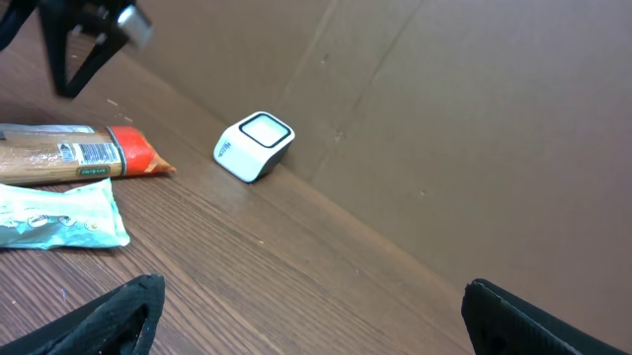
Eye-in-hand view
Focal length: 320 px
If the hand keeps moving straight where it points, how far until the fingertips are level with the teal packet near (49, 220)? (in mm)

147 millimetres ahead.

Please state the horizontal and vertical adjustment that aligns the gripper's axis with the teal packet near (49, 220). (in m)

You'd move 0.216 metres left and 0.069 metres down.

